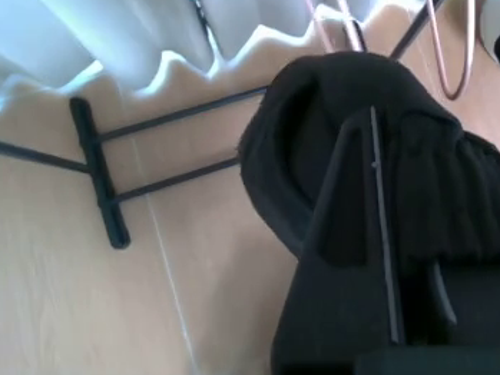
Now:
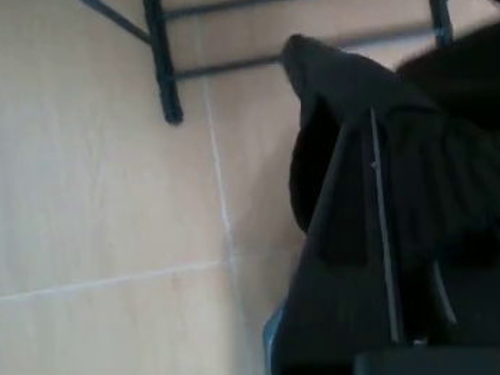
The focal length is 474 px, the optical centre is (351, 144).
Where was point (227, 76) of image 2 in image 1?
[171, 189]
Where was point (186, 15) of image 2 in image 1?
[122, 135]
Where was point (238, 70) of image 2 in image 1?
[182, 182]
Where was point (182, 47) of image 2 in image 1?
[122, 168]
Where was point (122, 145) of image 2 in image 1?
[66, 278]
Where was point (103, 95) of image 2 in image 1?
[41, 227]
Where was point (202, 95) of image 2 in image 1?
[148, 212]
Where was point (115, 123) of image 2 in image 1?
[56, 256]
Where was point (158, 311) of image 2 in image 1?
out of view
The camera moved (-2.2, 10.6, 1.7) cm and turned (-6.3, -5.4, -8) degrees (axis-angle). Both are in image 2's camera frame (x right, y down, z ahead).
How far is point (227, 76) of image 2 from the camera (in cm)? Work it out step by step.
Same point in image 1: (171, 189)
Lens distortion: small
Without the rotation = (171, 189) rotated by (6.3, 5.4, 8) degrees = (220, 115)
Shift in y = 115 - 76 = 39 px
Pixels from centre = 115 - 144 = -29 px
Depth = (focal length * move down - pixels from centre * move ahead) / shift = (474 * 10.6 - (-29) * 1.7) / 39 = (5024.4 - (-49.3)) / 39 = 5073.7 / 39 = 130.1 cm
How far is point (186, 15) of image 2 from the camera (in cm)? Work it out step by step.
Same point in image 1: (122, 135)
Lens distortion: small
Without the rotation = (122, 135) rotated by (6.3, 5.4, 8) degrees = (179, 56)
Shift in y = 56 - 15 = 41 px
Pixels from centre = 56 - 144 = -88 px
Depth = (focal length * move down - pixels from centre * move ahead) / shift = (474 * 10.6 - (-88) * 1.7) / 41 = (5024.4 - (-149.6)) / 41 = 5174 / 41 = 126.2 cm
